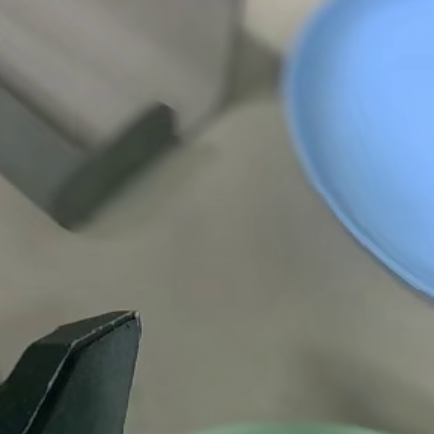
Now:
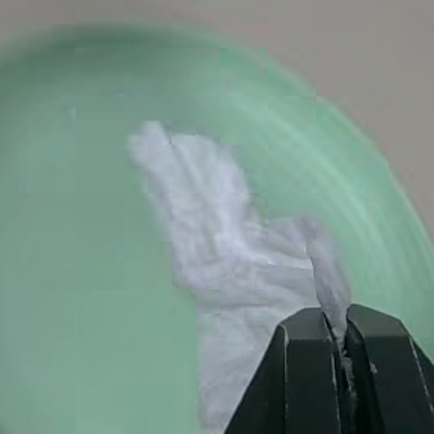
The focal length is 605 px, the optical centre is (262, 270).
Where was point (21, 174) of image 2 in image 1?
[338, 33]
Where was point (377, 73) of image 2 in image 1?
out of view
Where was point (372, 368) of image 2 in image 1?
on the gripper
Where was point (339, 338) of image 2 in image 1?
on the gripper
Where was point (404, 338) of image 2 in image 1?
on the gripper
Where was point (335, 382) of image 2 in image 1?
on the gripper
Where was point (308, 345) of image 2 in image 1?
on the gripper
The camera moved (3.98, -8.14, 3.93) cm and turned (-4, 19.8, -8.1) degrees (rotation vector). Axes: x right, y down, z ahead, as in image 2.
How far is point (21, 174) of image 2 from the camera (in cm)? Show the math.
Same point in image 1: (338, 33)
Lens distortion: small
Without the rotation = (338, 33) rotated by (4, -19.8, 8.1) degrees = (164, -21)
Parallax in y = -21 − 174 = -195 px
Pixels from centre = -21 − 270 = -291 px
Depth = (focal length × move down − pixels from centre × move ahead) / parallax = (605 × (-8.14) − (-291) × 3.93) / (-195) = (-4924.7 − (-1143.63)) / (-195) = -3781.07 / (-195) = 19.4 cm
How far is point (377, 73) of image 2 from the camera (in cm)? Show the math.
Same point in image 1: out of view, so can't triangulate
Estimated depth ≈ 32.0 cm
